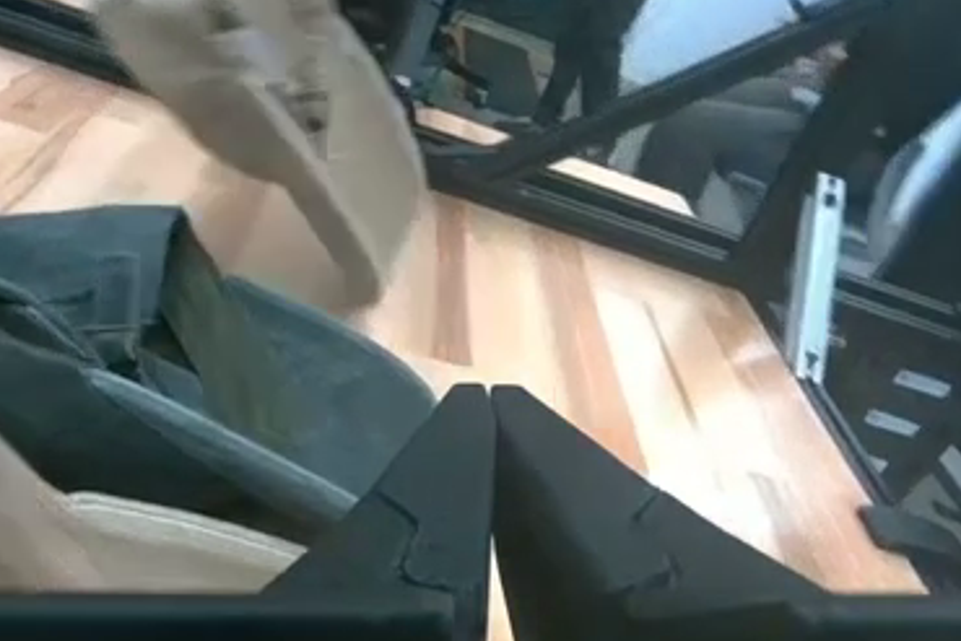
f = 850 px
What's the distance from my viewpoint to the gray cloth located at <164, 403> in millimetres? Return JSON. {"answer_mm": 220}
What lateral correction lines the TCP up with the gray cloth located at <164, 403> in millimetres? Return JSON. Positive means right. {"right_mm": -76}
